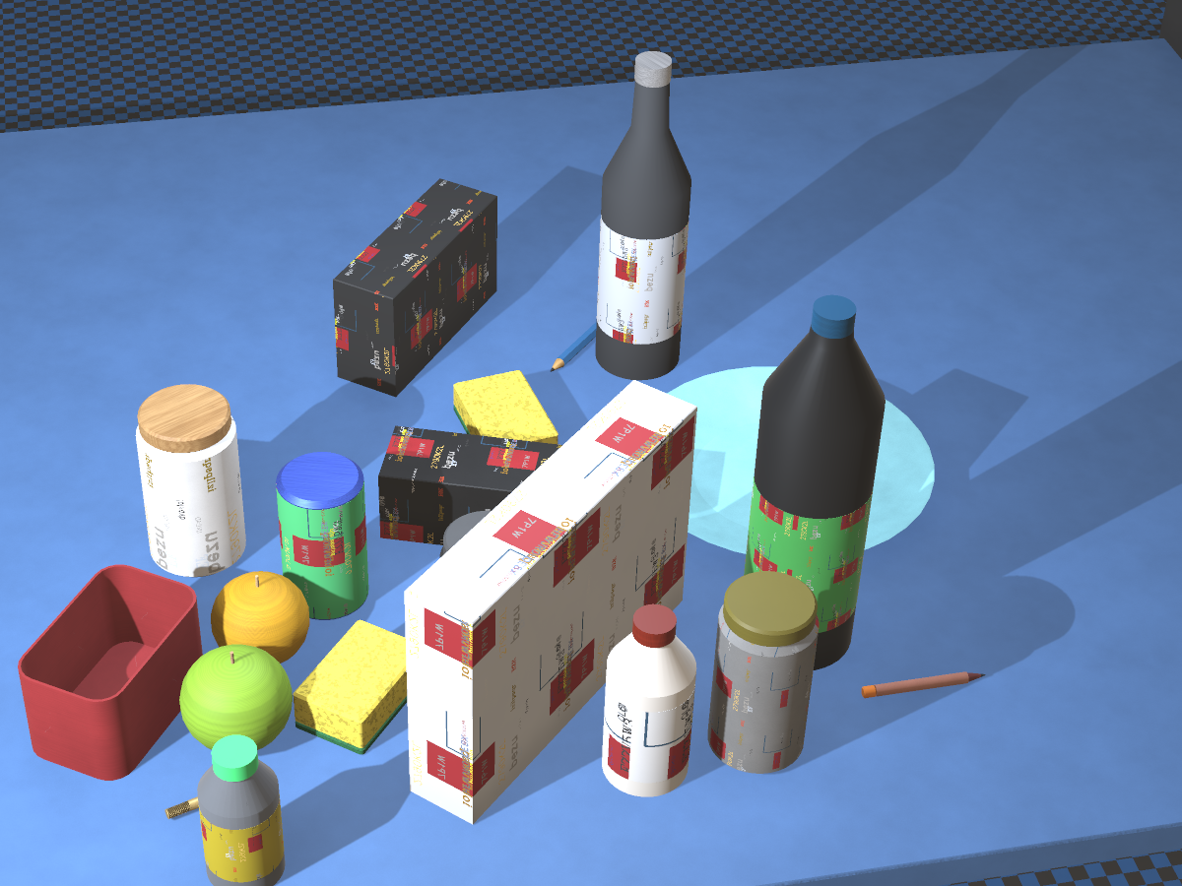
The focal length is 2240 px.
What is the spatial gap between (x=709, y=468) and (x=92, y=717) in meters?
0.581

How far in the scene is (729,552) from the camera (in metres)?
1.818

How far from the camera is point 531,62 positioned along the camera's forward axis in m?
3.696

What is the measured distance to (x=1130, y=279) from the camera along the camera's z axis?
214.0cm

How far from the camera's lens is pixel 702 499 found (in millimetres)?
1861

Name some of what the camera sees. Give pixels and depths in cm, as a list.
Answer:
- box [416, 286]: 192.8 cm
- bottle [648, 706]: 155.2 cm

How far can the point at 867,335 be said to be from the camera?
2.056 metres

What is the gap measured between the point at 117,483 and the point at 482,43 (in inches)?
79.38

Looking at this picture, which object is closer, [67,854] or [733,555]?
[67,854]

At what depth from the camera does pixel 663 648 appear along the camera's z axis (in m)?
1.544

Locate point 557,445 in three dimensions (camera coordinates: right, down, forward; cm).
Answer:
(-2.7, 0.2, 181.2)

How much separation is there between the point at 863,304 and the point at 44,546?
782 mm

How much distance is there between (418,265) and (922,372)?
0.463 metres

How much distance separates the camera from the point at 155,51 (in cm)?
368.5

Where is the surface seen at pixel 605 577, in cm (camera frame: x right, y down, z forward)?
(1.0, 9.7, 162.1)

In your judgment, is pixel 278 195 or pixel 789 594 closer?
pixel 789 594

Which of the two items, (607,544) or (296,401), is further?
(296,401)

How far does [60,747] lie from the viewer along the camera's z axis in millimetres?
1603
